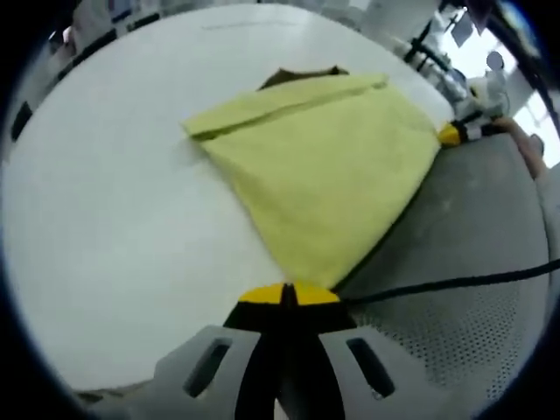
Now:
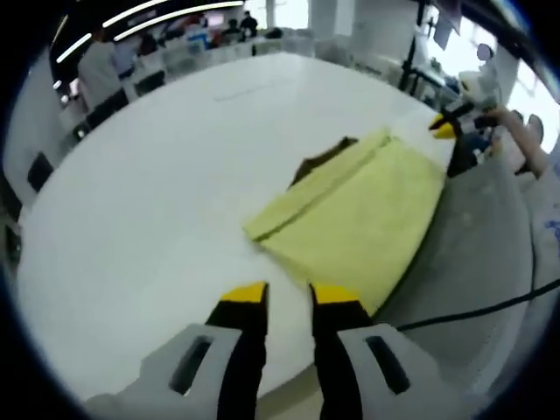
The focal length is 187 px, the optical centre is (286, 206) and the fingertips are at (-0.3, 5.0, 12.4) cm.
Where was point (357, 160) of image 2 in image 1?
[344, 88]
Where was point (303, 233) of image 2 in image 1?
[261, 137]
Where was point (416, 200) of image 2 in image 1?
[408, 151]
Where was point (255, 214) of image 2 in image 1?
[204, 110]
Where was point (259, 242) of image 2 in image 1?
[200, 143]
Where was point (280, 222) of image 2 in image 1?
[234, 122]
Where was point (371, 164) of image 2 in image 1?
[360, 98]
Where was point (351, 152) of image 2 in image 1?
[339, 79]
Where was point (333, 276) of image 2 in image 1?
[295, 205]
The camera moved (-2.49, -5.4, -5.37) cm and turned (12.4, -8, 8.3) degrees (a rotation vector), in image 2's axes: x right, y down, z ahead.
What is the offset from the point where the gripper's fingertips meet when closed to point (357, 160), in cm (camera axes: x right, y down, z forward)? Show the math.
Same point in image 1: (344, 88)
Lens distortion: too large to triangulate
Estimated depth ≈ 29.7 cm
Right of the camera ≈ 12.1 cm
Down from the camera ≈ -7.8 cm
From the fingertips = (right, down, depth) - fingertips = (12.1, -7.8, 29.7) - (-0.3, 5.0, 12.4) = (12.4, -12.8, 17.3) cm
If I closed now, would that point be between the fingertips? no
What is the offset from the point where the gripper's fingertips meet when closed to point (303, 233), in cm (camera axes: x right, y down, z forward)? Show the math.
Same point in image 1: (261, 137)
Lens distortion: small
Corrected for the turn = (261, 137) rotated by (-12.4, 8, -8.3) degrees = (282, 183)
Disparity in y = 183 - 233 = -50 px
Pixels from centre = 183 - 206 = -23 px
Depth = (focal length * move down - pixels from centre * move ahead) / disparity = (187 * (-5.4) - (-23) * (-5.37)) / (-50) = (-1009.8 - 123.51) / (-50) = -1133.31 / (-50) = 22.7 cm
Right of the camera = (x - centre x) * depth / focal length = (303 - 286) * 22.7 / 187 = 2.1 cm
Down from the camera = (y - centre y) * depth / focal length = (233 - 206) * 22.7 / 187 = 3.3 cm
From the fingertips = (right, down, depth) - fingertips = (2.1, 3.3, 22.7) - (-0.3, 5.0, 12.4) = (2.4, -1.7, 10.3) cm
If I closed now, would that point be between the fingertips? no
